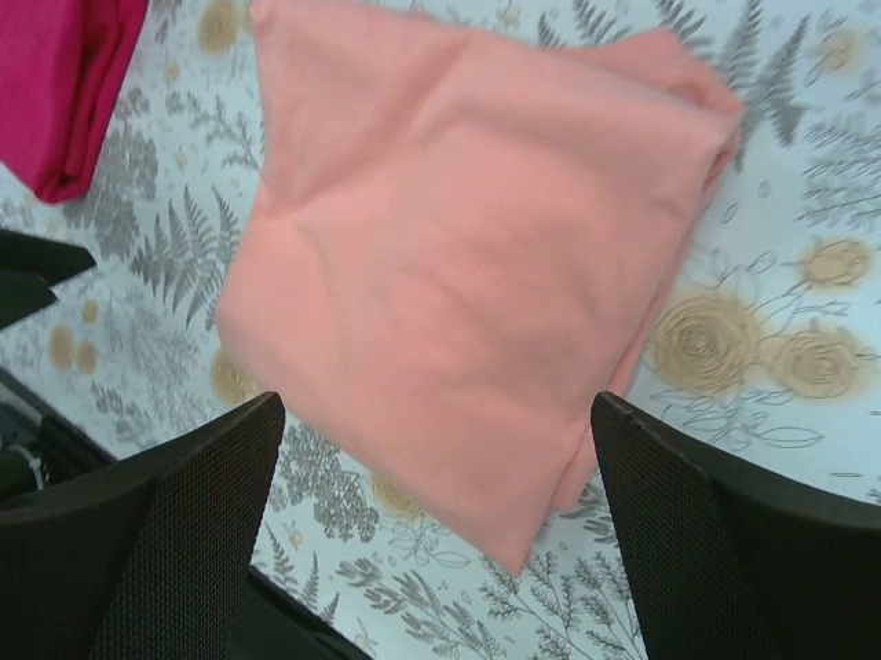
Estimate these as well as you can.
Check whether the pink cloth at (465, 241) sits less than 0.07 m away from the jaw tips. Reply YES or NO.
NO
